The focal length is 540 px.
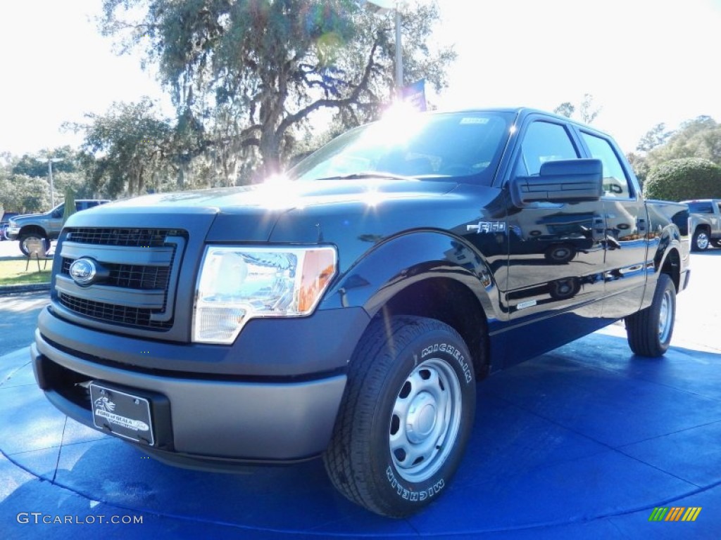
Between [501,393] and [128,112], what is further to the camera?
[128,112]

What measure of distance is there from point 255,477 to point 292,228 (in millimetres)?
1499

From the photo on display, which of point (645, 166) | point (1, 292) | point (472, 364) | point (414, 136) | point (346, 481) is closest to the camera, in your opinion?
point (346, 481)

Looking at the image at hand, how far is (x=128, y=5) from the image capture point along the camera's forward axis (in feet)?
56.2

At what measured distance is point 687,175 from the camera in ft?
91.4

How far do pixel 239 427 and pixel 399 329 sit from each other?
0.73m

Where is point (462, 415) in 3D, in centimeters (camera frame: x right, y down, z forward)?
(48, 69, 254)

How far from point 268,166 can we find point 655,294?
14.8 m

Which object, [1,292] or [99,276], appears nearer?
[99,276]

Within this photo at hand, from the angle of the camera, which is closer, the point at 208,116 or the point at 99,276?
the point at 99,276

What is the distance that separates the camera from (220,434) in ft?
6.15

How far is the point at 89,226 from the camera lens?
2.40 m

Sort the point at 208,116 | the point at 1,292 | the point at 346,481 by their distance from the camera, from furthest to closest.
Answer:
1. the point at 208,116
2. the point at 1,292
3. the point at 346,481

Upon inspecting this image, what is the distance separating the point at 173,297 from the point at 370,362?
76 centimetres

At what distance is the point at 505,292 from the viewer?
9.14 ft

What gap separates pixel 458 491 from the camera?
2.56m

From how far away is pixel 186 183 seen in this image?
20.0 m

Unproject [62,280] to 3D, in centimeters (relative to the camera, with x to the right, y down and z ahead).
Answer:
(-141, 5, 254)

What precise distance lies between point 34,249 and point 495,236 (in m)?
13.3

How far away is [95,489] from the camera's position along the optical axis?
103 inches

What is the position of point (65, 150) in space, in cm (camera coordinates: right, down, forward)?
(-3685, -1493, 6750)

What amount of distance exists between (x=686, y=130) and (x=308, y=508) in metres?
76.9

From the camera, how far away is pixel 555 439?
312 centimetres
